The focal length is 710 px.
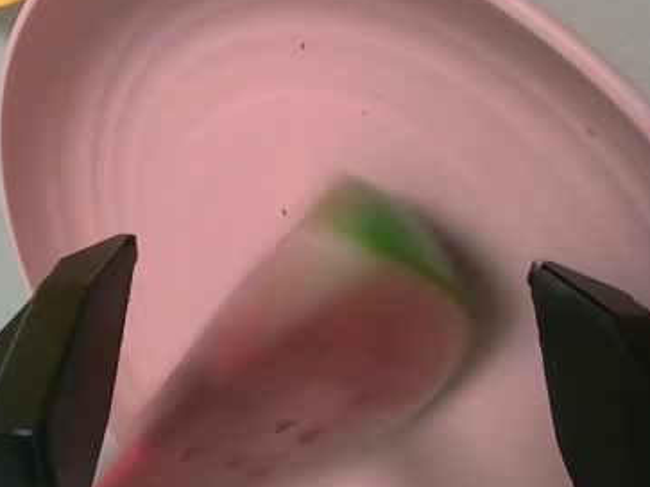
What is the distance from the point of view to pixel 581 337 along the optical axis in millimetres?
110

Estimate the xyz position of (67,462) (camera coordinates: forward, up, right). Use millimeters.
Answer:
(88, -28, -33)

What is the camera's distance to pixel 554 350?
11.9 cm

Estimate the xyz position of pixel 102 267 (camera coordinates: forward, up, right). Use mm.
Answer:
(108, -4, -34)

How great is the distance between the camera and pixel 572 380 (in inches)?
4.41

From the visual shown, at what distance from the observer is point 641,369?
9.4 centimetres

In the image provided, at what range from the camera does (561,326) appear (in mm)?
117

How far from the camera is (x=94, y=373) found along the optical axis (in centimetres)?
10.1

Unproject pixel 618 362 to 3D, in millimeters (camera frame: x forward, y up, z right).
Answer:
(99, -16, 40)

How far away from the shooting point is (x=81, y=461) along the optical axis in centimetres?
9.5

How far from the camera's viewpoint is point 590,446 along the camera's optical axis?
0.346 ft

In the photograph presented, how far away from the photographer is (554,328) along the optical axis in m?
0.119
